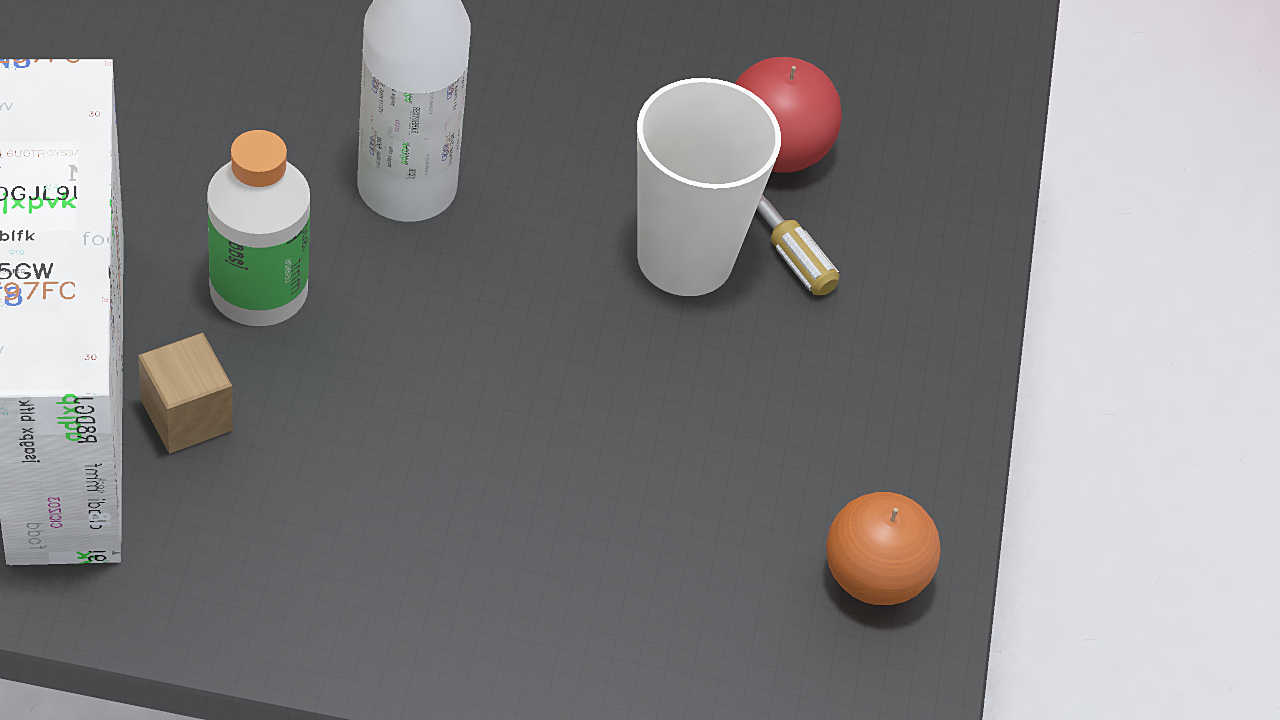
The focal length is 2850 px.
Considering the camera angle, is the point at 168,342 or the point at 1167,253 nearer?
the point at 168,342

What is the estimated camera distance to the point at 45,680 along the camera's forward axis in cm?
151.3

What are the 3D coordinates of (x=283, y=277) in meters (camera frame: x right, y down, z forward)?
(-0.201, -0.047, 1.611)

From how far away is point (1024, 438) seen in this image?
2405 millimetres

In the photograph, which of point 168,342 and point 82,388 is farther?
point 168,342

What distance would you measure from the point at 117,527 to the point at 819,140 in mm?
488

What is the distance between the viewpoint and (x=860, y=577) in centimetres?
153.7

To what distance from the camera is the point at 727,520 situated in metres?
1.595

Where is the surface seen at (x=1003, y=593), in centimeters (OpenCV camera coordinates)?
(29.4, 18.9, 231.1)

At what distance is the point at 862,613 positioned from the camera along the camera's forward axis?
156.8cm

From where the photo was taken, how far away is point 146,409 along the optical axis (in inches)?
62.77

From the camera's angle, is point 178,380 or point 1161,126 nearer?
point 178,380

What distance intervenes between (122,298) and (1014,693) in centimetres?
91.1

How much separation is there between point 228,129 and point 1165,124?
46.17 inches

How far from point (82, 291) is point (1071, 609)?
109.3cm

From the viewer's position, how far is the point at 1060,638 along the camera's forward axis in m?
2.291

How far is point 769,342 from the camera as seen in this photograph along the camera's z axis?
167.3cm
